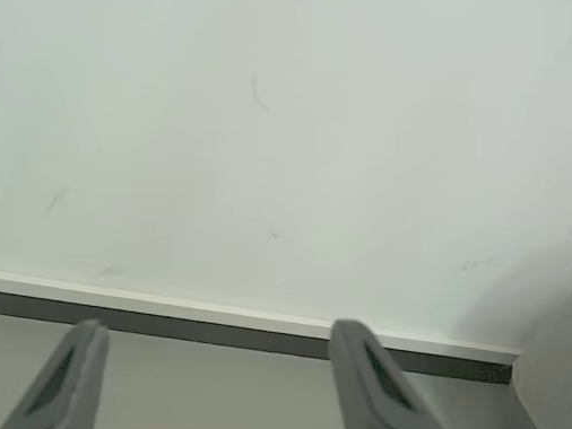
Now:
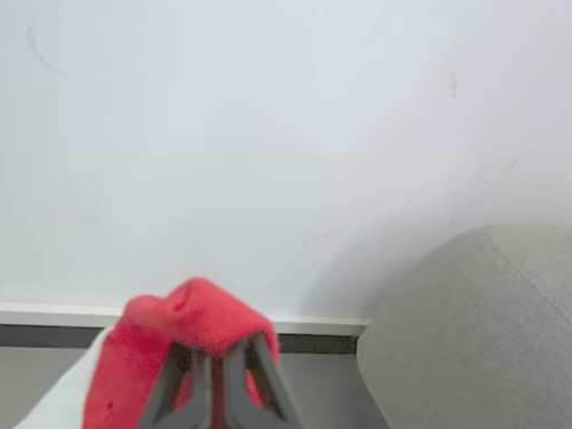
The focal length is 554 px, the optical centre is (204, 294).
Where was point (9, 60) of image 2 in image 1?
[234, 101]
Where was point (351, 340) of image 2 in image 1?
[503, 368]
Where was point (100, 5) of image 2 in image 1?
[310, 57]
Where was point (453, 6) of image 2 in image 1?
out of view
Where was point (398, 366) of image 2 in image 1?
[557, 384]
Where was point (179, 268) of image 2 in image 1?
[345, 283]
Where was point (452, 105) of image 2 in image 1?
out of view
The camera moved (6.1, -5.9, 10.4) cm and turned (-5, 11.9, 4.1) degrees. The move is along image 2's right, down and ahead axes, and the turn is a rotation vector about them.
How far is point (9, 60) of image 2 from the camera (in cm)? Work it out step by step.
In image 1: (234, 101)
Lens distortion: small
With the camera's turn undone = (234, 101) rotated by (5, -11.9, -4.1) degrees = (101, 44)
Parallax in x = 101 − 9 = 92 px
Pixels from centre = 101 − 204 = -103 px
Depth = (focal length × move right − pixels from centre × move ahead) ÷ parallax = (554 × 6.1 − (-103) × 10.4) ÷ 92 = (3379.4 − (-1071.2)) ÷ 92 = 4450.6 ÷ 92 = 48.4 cm
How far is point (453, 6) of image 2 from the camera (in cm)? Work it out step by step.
In image 1: out of view, so can't triangulate
Depth by eye ≈ 54.1 cm
